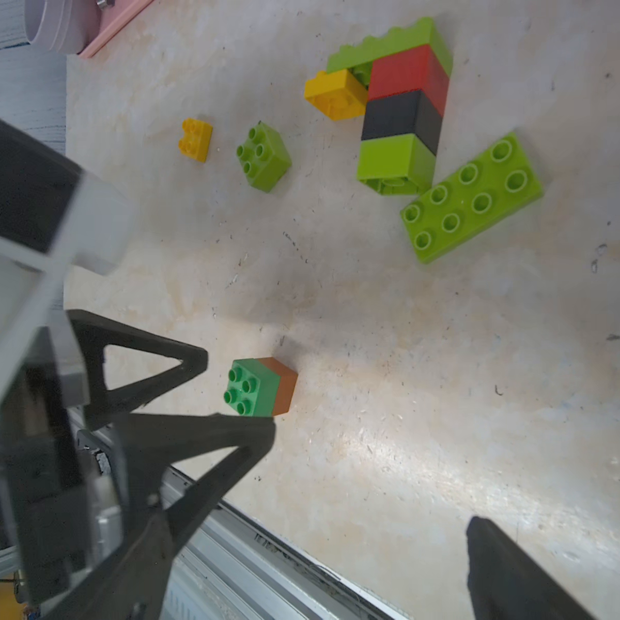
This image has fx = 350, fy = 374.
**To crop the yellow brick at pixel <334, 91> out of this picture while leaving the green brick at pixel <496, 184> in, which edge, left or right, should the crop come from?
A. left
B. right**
A

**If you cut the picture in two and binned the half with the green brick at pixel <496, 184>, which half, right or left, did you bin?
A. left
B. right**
B

